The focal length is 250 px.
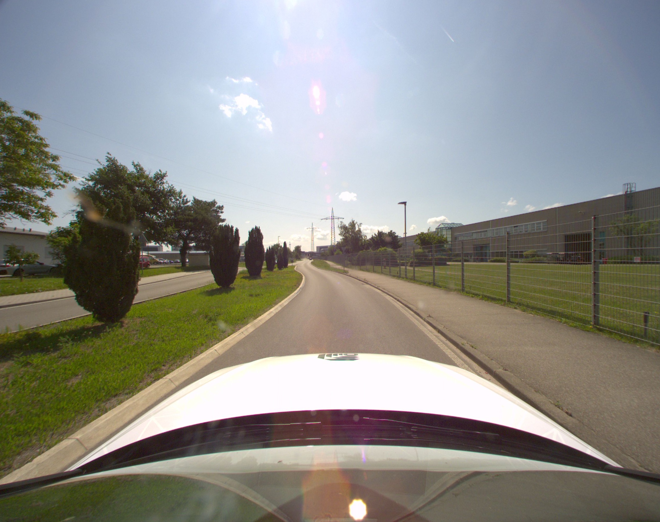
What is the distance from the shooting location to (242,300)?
9224 mm

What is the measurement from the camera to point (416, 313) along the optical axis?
269 inches

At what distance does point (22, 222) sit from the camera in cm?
1493

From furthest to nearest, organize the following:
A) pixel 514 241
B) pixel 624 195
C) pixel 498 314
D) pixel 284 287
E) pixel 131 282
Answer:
pixel 624 195 → pixel 284 287 → pixel 514 241 → pixel 498 314 → pixel 131 282

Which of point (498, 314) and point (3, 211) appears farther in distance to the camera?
point (3, 211)

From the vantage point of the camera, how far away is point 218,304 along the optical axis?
816cm

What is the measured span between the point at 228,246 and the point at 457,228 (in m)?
73.4

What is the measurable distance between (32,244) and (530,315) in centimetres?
4431

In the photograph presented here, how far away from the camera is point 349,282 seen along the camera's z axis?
17.4m

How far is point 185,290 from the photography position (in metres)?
11.7

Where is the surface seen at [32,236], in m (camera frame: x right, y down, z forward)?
(-33.21, -2.54, 27.14)

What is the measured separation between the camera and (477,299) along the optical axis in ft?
27.2

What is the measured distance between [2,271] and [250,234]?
18.9 m

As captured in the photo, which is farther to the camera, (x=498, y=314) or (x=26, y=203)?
(x=26, y=203)

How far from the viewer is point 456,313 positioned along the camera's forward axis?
20.9 feet

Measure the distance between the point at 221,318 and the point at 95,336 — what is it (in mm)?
2297

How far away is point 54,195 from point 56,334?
1825 cm

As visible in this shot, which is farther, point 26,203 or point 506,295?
point 26,203

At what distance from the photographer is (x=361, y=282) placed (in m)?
17.3

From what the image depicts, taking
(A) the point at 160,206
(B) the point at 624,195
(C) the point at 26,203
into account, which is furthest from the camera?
(B) the point at 624,195

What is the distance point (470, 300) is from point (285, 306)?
6170 millimetres

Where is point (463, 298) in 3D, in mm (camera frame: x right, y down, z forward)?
(4512, 1329, 8652)

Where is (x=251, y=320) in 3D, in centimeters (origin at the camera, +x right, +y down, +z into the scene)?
(-200, 143, 593)
